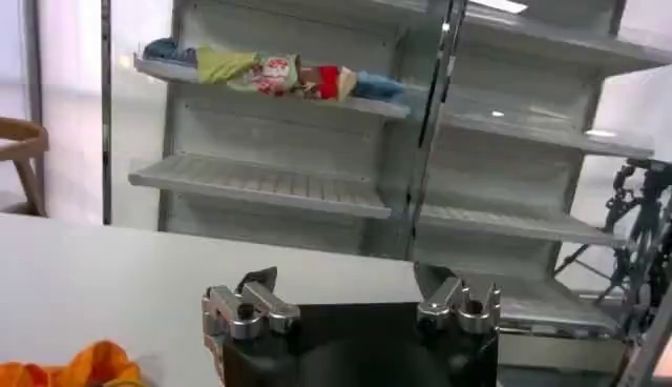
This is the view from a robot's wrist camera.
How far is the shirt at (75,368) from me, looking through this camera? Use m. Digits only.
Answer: 0.292
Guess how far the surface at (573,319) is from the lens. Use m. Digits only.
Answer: 1.418
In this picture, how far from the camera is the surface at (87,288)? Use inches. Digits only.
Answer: 17.4
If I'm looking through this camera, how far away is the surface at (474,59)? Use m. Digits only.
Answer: 1.408
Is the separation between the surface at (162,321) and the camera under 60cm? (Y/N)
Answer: Y
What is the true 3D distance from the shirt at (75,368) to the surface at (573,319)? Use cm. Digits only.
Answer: 167.3
